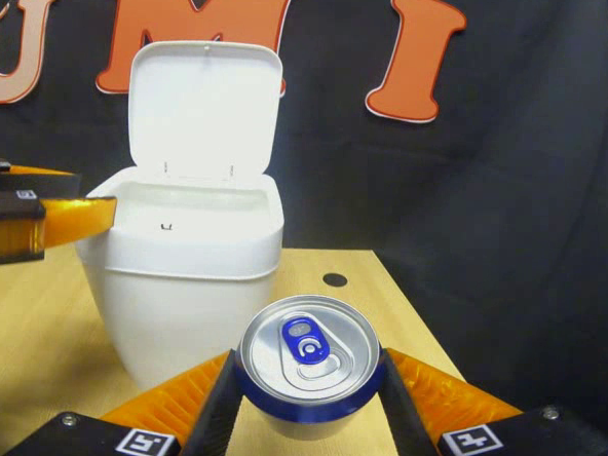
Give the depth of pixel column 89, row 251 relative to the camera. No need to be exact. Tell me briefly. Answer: Estimated at 9 inches.
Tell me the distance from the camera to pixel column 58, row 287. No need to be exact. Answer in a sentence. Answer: It's roughly 19 inches from the lens.
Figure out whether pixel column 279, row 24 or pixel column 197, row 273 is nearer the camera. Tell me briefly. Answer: Looks like pixel column 197, row 273.
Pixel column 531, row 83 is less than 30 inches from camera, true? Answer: Yes
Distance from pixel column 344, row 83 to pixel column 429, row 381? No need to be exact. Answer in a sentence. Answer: I'd say 22 inches.
